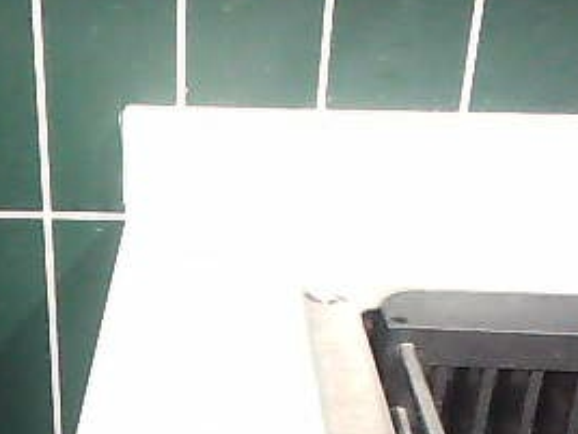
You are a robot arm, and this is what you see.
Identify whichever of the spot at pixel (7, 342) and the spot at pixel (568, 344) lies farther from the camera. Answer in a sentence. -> Out of the spot at pixel (7, 342) and the spot at pixel (568, 344), the one further from the camera is the spot at pixel (7, 342).
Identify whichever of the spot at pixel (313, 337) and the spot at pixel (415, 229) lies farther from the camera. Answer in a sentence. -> Out of the spot at pixel (313, 337) and the spot at pixel (415, 229), the one further from the camera is the spot at pixel (415, 229).
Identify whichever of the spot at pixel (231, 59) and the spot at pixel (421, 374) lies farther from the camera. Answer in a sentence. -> Out of the spot at pixel (231, 59) and the spot at pixel (421, 374), the one further from the camera is the spot at pixel (231, 59).
